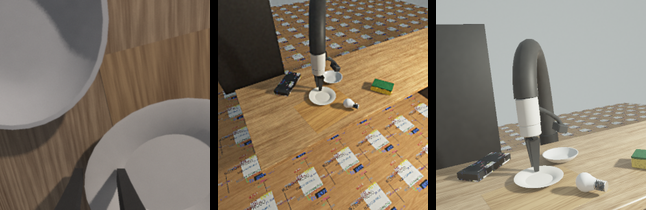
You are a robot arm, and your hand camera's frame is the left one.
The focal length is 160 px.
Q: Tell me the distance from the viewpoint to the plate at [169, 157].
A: Around 12.9 cm.
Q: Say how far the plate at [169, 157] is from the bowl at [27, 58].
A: Around 13.2 cm.
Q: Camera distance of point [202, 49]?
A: Around 11.0 cm.
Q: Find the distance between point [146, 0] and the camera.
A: Around 10.1 cm.
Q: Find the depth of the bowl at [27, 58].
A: Around 10.5 cm.
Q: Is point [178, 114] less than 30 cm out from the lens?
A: Yes.
